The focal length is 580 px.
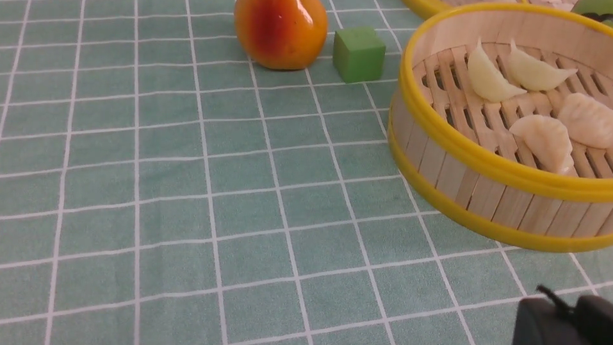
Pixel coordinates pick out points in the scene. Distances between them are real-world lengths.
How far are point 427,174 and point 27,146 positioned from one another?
0.290 meters

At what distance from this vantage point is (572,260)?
382 millimetres

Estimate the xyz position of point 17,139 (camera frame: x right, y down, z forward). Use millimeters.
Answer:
(-212, -24, 441)

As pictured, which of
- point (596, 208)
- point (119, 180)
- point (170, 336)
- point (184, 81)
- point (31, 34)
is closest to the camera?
point (170, 336)

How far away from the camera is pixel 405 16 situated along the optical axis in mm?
596

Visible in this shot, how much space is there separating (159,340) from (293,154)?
0.568ft

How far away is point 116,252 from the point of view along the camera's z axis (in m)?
0.373

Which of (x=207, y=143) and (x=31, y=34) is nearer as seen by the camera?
(x=207, y=143)

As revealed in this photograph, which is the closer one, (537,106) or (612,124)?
(612,124)

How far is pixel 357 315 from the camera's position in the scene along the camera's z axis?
0.346m

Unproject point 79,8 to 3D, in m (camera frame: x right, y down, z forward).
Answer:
(-0.215, -0.156, 0.572)

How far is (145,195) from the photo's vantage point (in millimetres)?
407

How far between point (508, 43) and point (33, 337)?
0.437 meters

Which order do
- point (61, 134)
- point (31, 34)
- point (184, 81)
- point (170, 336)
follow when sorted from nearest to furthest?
point (170, 336)
point (61, 134)
point (184, 81)
point (31, 34)

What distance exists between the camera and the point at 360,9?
0.599m

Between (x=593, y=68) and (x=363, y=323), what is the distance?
0.323m

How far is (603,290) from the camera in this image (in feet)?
1.201

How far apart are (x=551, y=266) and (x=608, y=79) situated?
205 mm

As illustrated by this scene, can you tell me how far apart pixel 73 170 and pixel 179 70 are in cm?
13.6

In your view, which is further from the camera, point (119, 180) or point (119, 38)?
point (119, 38)

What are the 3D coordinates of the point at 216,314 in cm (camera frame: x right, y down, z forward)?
(-5.3, 8.4, 34.3)

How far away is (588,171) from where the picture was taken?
1.336 feet

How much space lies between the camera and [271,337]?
0.333 m
